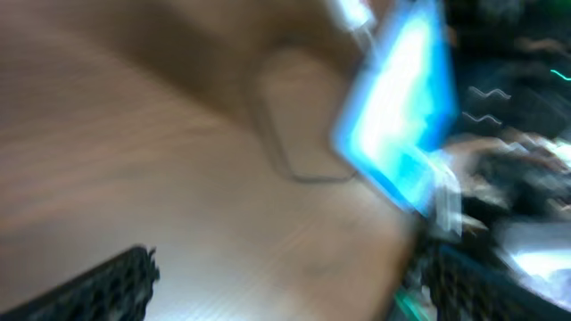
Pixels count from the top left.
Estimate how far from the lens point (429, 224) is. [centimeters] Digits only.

62.9

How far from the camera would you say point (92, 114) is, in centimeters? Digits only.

25.4

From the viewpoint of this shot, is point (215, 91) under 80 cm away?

yes

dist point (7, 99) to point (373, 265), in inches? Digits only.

19.8

